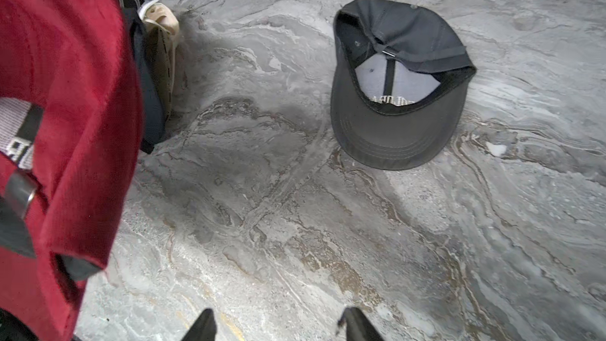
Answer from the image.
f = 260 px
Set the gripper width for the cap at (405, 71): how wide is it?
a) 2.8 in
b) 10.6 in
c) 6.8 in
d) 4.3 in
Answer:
c
